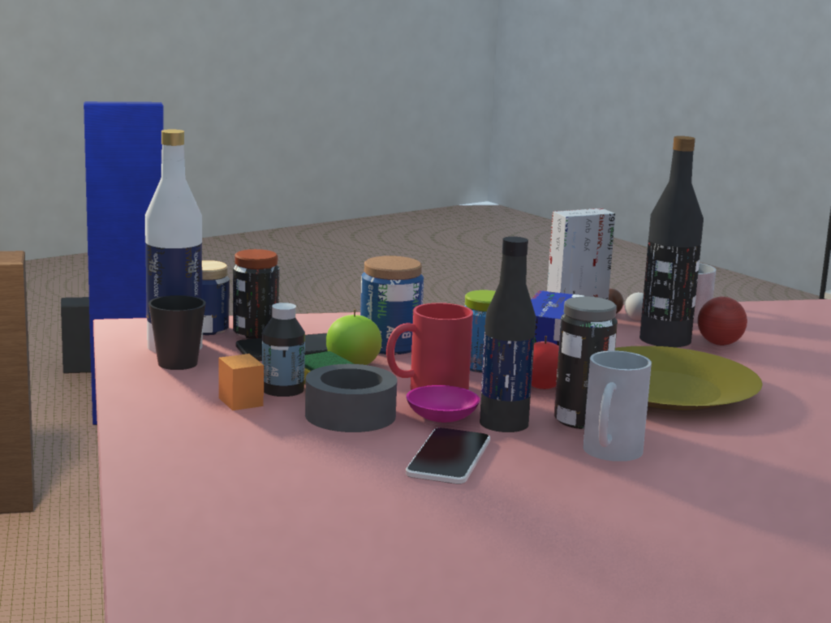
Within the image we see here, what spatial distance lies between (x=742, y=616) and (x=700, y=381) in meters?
0.643

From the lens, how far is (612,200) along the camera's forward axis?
614.3 cm

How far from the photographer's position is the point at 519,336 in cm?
163.0

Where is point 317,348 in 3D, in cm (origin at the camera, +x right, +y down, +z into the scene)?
(-13.5, 5.1, 191.8)

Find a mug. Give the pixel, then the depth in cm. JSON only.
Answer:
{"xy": [437, 345], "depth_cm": 174.4}

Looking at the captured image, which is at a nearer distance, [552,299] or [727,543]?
[727,543]

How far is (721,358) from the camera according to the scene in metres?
1.898

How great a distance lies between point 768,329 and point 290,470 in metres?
0.914

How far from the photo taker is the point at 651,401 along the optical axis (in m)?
1.717

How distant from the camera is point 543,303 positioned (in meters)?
1.918

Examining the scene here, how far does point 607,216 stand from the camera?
2.051m

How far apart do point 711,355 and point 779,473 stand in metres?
0.357

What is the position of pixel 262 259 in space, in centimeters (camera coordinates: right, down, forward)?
(-21.4, -7.3, 194.2)

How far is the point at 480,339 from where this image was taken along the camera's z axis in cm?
185.3

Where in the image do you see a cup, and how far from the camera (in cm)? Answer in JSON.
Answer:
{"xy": [177, 330], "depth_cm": 180.9}

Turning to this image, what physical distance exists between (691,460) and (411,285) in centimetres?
49.1

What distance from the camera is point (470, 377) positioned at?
72.86 inches

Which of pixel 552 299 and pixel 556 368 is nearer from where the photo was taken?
pixel 556 368

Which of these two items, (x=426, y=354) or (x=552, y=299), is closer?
(x=426, y=354)
